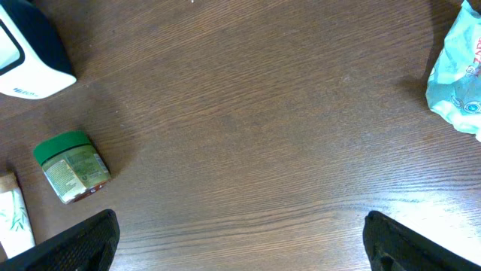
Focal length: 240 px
Along where the gripper points, the separation between its tips and the green-lidded jar is nineteen centimetres.
I need to move sideways to line up with the green-lidded jar, and the move is twenty-one centimetres left.
